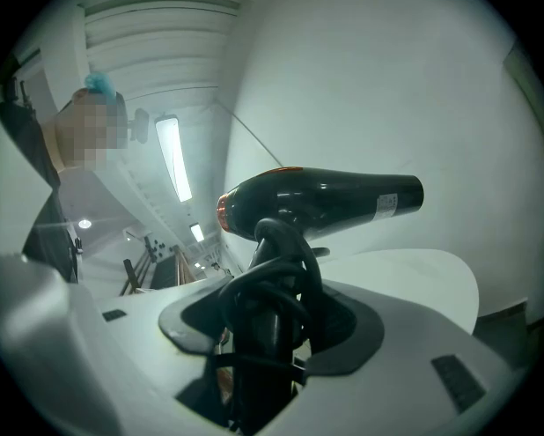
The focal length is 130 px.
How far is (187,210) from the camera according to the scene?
2.326 meters

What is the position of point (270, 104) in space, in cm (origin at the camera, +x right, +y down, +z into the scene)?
(-0.8, -71.8, 68.2)

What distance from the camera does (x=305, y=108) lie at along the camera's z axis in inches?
21.70

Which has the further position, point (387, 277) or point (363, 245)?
point (363, 245)

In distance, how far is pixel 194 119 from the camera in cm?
110.9

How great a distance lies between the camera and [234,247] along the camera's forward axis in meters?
3.024

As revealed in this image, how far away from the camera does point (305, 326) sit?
0.082 m

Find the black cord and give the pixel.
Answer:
(273, 269)

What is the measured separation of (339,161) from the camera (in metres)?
0.562

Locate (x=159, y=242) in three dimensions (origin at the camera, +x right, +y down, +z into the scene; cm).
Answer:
(-402.3, 90.5, 389.1)

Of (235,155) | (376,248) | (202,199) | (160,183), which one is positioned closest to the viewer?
(376,248)

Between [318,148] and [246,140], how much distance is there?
68.5 cm

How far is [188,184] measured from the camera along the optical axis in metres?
1.427

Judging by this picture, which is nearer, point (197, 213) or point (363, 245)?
point (363, 245)

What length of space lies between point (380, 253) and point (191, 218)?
312.0 cm

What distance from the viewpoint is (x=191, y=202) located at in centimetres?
222.5

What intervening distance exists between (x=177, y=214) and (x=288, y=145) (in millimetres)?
2456

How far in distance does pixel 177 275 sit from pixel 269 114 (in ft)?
8.012
